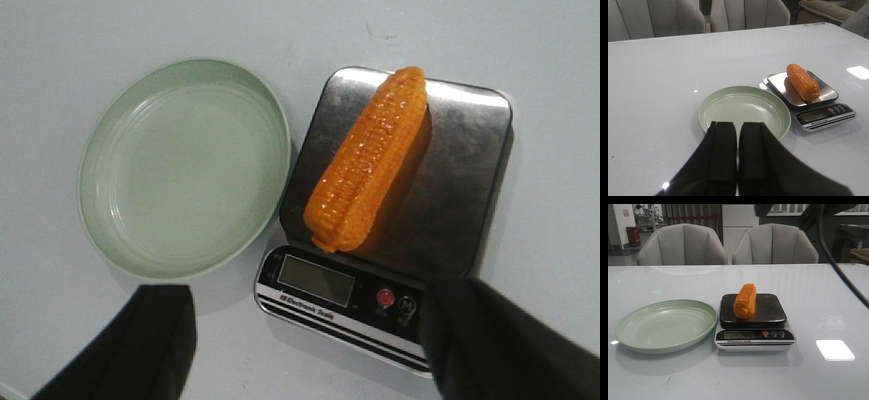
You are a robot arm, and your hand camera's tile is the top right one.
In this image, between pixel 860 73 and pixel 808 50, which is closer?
pixel 860 73

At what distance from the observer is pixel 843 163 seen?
1.228ft

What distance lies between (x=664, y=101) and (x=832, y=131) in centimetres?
39.6

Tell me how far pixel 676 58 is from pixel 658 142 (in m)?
0.370

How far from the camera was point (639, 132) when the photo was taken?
416 millimetres

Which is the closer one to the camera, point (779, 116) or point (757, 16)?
point (779, 116)

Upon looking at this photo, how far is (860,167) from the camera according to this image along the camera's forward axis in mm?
369

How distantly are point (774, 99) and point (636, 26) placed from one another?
0.882 meters

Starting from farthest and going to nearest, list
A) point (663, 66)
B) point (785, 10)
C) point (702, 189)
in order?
1. point (785, 10)
2. point (663, 66)
3. point (702, 189)

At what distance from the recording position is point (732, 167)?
78 millimetres

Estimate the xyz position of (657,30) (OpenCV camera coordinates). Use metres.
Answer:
(-0.443, -0.316, 1.092)

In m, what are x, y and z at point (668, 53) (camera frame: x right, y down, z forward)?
(-0.255, -0.128, 0.725)

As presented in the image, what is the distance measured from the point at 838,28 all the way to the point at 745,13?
1.758 feet

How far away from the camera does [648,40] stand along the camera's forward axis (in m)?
0.814

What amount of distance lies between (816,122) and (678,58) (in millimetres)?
494

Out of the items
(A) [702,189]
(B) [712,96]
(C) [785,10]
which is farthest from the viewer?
(C) [785,10]

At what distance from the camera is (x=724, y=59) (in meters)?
0.698

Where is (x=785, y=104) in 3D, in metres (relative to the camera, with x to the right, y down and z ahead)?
(0.109, 0.036, 0.464)

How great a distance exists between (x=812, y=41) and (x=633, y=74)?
0.709 metres

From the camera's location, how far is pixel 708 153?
0.280 feet

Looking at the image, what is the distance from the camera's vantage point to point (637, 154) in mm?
373

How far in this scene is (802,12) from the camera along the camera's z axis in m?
1.959
